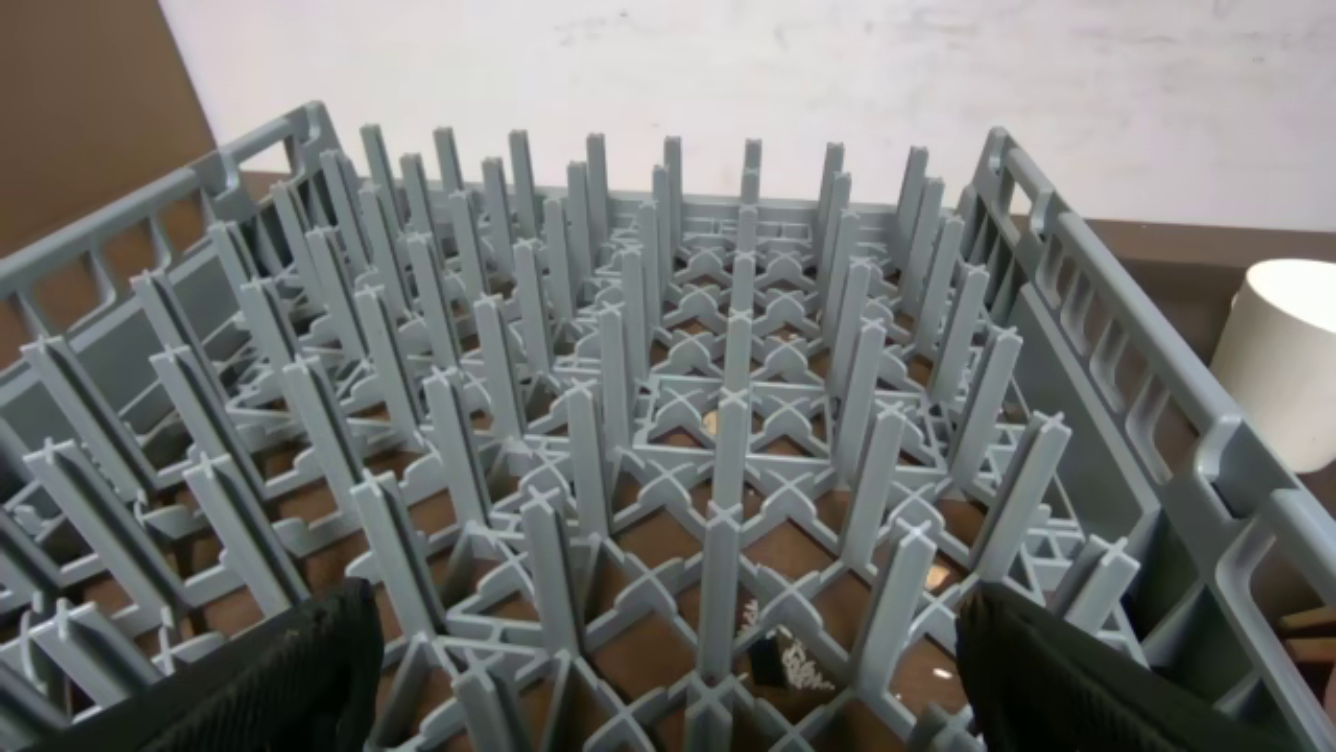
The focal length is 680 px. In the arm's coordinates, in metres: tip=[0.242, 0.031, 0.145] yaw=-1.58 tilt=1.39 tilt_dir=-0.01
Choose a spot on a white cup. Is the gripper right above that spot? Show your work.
White cup: pixel (1274, 364)
Going straight down, the gripper lands: below the image
Error right in the image ≈ 0.266 m
Error up in the image ≈ 0.184 m
Image right, in the arm's axes = (cos(yaw), sin(yaw)) = (cos(-1.58), sin(-1.58)) = (-0.009, -1.000)
Image up, in the arm's axes = (-sin(yaw), cos(yaw)) = (1.000, -0.009)
Move = error right × image right + error up × image up = 0.266 × (-0.009, -1.000) + 0.184 × (1.000, -0.009) = (0.182, -0.268) m
Target = tip + move = (0.242, 0.031) + (0.182, -0.268) = (0.424, -0.237) m
Distance to move = √(0.182² + (-0.268)²) = 0.324 m
Lined up (within 0.02 m)? 0.324 ≥ 0.02, so no
